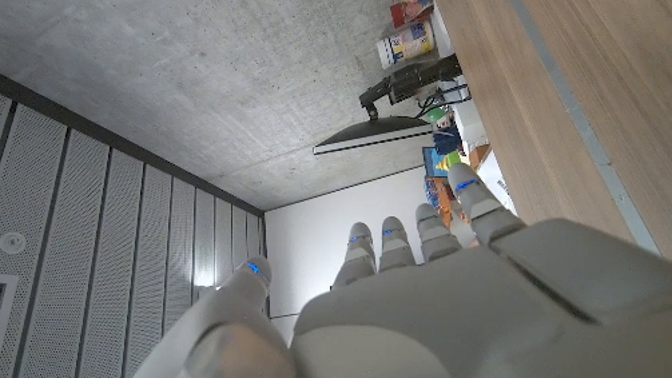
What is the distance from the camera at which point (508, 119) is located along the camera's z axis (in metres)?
0.431

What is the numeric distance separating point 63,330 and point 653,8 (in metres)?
1.665

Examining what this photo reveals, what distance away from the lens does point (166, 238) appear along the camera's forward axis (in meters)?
1.651

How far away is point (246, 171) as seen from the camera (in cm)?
207.4

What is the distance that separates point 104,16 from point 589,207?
136.3cm

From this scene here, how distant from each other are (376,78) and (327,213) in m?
1.324

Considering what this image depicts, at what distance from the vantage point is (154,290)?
59.24 inches

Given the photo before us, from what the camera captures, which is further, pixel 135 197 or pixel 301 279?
pixel 301 279

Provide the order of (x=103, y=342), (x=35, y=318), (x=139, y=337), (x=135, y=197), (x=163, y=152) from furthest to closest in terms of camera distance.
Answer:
1. (x=163, y=152)
2. (x=135, y=197)
3. (x=139, y=337)
4. (x=103, y=342)
5. (x=35, y=318)

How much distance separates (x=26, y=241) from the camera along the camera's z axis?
103.6cm

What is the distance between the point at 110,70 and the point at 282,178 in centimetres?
127.7

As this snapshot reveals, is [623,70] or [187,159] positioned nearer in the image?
[623,70]

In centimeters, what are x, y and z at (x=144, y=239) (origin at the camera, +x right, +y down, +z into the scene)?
(-103.4, 25.2, 151.7)

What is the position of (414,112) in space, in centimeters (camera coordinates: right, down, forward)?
(45.9, -41.3, 180.1)

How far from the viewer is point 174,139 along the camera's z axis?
5.324ft

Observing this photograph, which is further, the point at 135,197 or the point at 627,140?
the point at 135,197

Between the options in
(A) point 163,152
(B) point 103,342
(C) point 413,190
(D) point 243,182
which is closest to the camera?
(B) point 103,342

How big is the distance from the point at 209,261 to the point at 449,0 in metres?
1.901

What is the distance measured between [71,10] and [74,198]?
72.0cm

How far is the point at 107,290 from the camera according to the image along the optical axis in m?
1.279

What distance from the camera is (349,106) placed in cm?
165.1

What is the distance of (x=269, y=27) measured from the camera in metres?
1.136

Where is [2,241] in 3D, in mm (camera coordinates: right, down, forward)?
(-1205, 173, 971)
